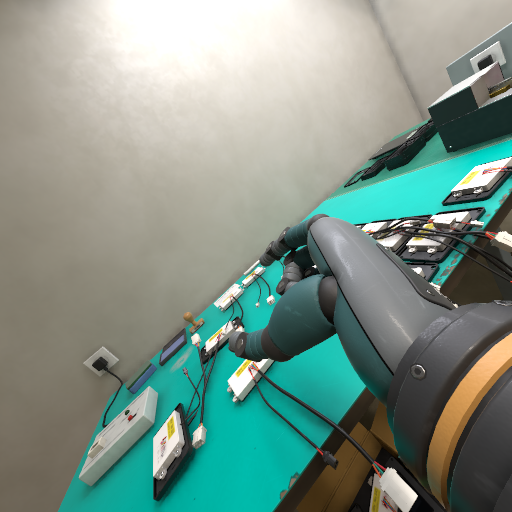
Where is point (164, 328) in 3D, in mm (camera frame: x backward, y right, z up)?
(-913, -388, -308)

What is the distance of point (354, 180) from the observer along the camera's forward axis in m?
1.080

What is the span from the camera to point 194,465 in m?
0.338

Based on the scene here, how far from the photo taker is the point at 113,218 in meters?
0.839

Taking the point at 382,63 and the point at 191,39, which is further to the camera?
the point at 382,63

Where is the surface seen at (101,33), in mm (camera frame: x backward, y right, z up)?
(-809, -581, 836)

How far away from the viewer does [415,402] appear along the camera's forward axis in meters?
0.053

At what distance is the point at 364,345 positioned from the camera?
0.072m

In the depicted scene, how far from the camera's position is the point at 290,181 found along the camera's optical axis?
1100 millimetres

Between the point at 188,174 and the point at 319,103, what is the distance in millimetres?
809

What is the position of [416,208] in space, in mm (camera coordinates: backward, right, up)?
(-521, 388, 115)

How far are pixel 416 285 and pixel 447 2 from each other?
180.1 centimetres

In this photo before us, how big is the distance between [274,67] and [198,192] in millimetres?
736

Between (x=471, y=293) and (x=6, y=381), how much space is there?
1.948m

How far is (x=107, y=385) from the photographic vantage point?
2.780 ft

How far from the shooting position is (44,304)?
773 millimetres

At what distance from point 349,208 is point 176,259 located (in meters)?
0.728

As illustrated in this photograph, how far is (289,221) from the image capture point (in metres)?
1.104

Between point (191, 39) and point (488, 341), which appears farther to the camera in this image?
point (191, 39)

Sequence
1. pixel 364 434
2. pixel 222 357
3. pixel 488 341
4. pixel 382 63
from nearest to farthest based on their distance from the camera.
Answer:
1. pixel 488 341
2. pixel 222 357
3. pixel 364 434
4. pixel 382 63

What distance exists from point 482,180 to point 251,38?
1.150 m

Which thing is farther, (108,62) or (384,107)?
(384,107)

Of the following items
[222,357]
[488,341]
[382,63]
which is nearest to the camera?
[488,341]
